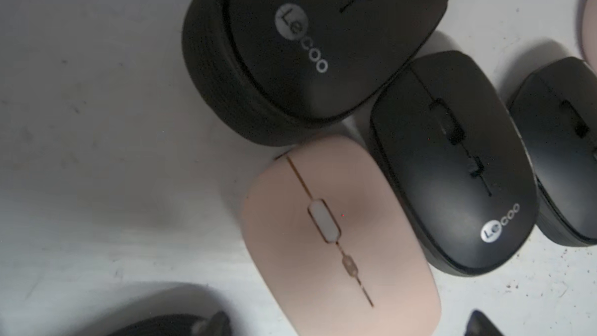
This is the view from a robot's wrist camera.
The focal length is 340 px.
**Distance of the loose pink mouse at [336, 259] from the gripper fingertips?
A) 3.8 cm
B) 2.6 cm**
B

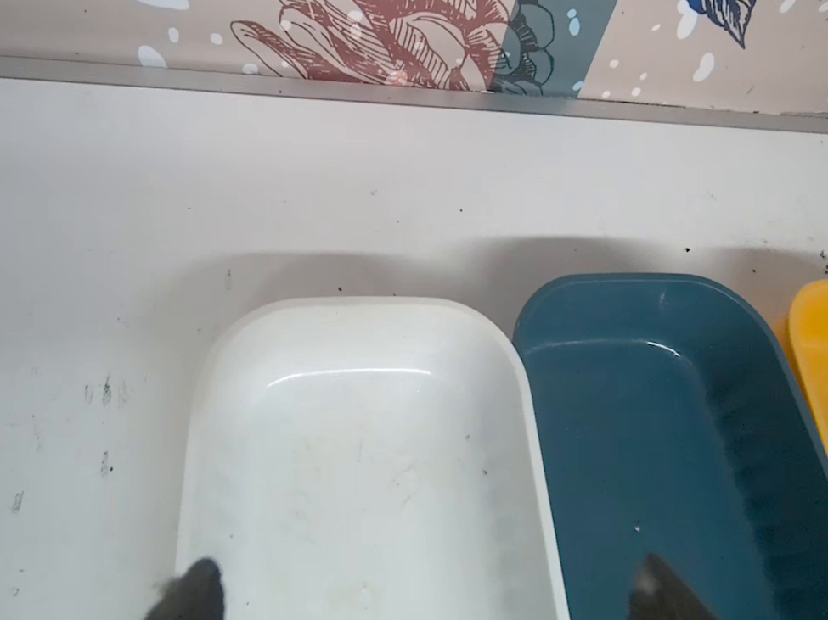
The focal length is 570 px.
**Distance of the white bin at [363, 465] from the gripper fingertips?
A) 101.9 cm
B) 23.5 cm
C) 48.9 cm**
B

